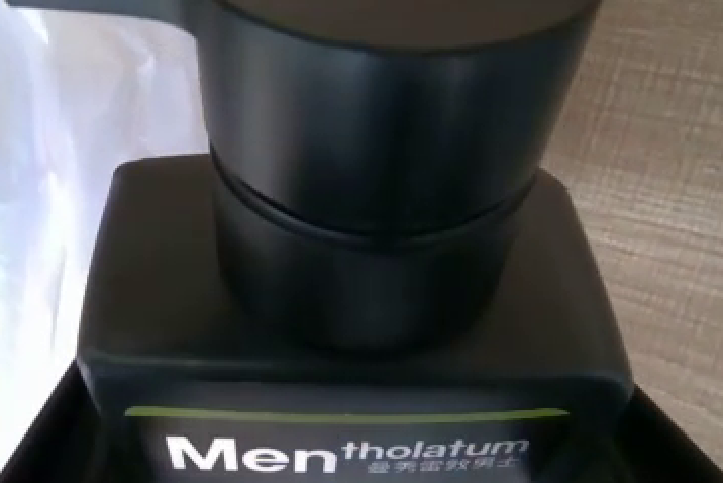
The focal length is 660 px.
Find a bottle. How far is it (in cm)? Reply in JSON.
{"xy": [350, 356], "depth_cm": 7.9}
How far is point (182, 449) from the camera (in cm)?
8.9
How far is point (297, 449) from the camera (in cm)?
8.9
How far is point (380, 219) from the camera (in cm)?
6.5
